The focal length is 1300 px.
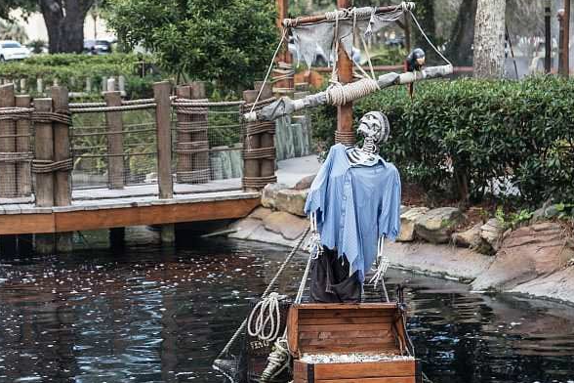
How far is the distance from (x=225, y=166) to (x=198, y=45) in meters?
2.58

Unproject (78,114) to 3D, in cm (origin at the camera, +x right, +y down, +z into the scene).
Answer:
(-338, -124, 2123)

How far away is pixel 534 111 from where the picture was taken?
16.5 m

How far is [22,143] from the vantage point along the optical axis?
19.5 meters

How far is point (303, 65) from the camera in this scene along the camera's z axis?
35.5m

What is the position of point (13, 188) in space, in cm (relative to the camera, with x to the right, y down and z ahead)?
(-411, -5, 1970)

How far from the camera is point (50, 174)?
1946cm

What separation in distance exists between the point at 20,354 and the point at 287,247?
683 centimetres

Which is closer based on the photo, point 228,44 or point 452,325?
point 452,325

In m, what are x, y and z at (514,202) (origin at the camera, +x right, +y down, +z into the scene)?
(3.05, 0.15, 17.41)

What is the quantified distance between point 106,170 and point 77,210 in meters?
1.45

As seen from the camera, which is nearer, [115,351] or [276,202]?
[115,351]

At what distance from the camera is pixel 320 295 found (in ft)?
38.1

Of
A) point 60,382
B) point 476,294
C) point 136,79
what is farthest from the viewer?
point 136,79

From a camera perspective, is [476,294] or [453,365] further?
[476,294]

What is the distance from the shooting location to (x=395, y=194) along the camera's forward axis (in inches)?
446

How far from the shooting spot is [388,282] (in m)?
16.5

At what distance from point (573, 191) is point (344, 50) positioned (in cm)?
581

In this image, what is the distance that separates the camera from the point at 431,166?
18.4 metres

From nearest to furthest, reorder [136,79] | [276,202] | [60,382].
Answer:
[60,382] < [276,202] < [136,79]

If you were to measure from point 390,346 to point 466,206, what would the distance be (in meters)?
7.36

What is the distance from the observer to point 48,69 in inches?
1081

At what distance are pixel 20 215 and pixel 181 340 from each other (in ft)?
20.7
